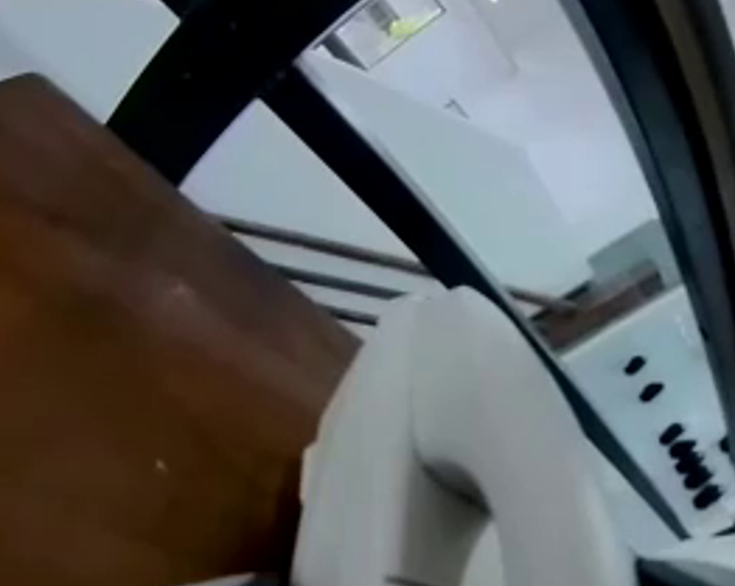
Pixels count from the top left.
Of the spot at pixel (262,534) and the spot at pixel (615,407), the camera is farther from the spot at pixel (615,407).
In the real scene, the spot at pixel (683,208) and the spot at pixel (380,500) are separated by 0.36 m, point to point.
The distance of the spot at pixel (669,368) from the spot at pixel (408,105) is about 3.94 m.
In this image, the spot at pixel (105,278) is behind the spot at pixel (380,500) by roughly 0.09 m.
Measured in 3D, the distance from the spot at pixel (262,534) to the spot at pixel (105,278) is 0.13 m.
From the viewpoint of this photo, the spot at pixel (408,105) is 1.78 m away.
